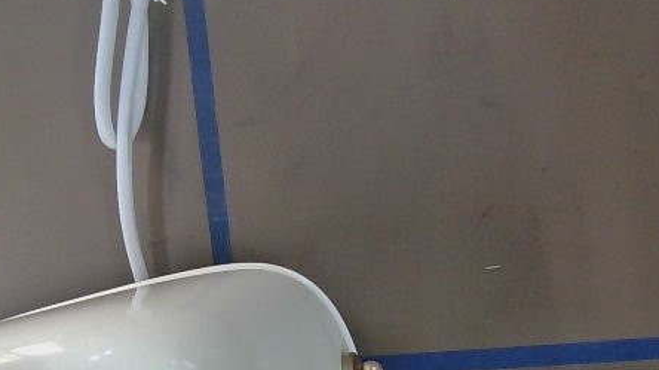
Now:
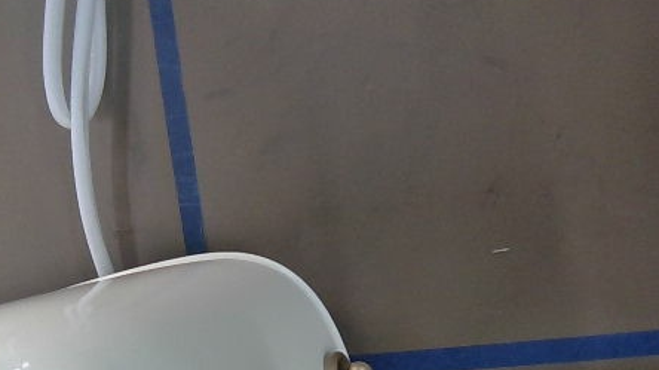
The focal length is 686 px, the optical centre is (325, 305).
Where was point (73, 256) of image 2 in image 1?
[109, 263]
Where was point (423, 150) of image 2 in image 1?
[427, 178]
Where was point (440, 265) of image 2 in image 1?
[439, 278]
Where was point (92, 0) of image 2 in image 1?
[138, 37]
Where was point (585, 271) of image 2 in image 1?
[565, 287]
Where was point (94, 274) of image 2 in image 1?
[131, 279]
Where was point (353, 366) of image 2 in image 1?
[366, 364]
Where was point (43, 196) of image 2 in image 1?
[84, 208]
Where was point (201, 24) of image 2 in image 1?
[234, 61]
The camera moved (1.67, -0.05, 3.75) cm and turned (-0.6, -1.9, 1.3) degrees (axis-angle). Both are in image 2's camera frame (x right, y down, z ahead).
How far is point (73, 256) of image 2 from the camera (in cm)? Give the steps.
Same point in image 1: (109, 263)
Lens distortion: small
With the camera's turn undone = (109, 263) rotated by (0.6, 1.9, -1.3) degrees = (133, 261)
Parallax in x = 133 - 73 = 60 px
Pixels from centre = 133 - 325 = -192 px
Depth = (focal length * move right - pixels from centre * move ahead) / parallax = (686 * 1.67 - (-192) * 3.75) / 60 = (1145.62 - (-720)) / 60 = 1865.62 / 60 = 31.1 cm
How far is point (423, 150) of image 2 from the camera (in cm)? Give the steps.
Same point in image 1: (427, 178)
Lens distortion: small
With the camera's turn undone = (427, 178) rotated by (0.6, 1.9, -1.3) degrees = (448, 167)
Parallax in x = 448 - 423 = 25 px
Pixels from centre = 448 - 325 = 123 px
Depth = (focal length * move right - pixels from centre * move ahead) / parallax = (686 * 1.67 - 123 * 3.75) / 25 = (1145.62 - 461.25) / 25 = 684.37 / 25 = 27.4 cm
